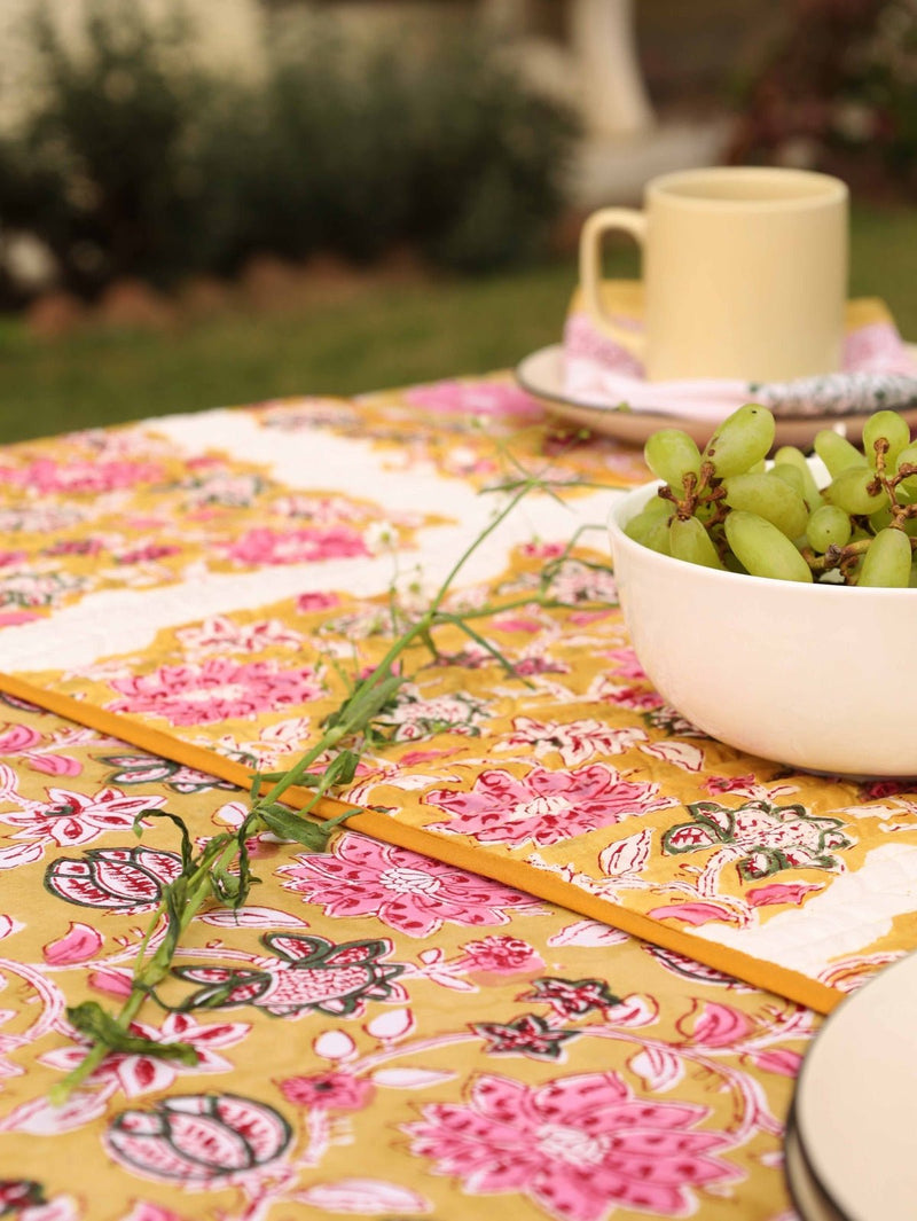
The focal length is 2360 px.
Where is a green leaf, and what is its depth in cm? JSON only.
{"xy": [125, 1038], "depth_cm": 52.4}
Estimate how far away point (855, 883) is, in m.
0.58
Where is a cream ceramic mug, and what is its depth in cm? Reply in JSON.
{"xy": [731, 274], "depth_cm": 98.4}
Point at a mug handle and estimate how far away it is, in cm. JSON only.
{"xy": [595, 271], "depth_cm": 108.8}
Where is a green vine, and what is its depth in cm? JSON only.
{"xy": [284, 821], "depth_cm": 61.6}
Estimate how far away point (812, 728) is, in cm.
61.4
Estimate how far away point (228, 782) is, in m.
0.67
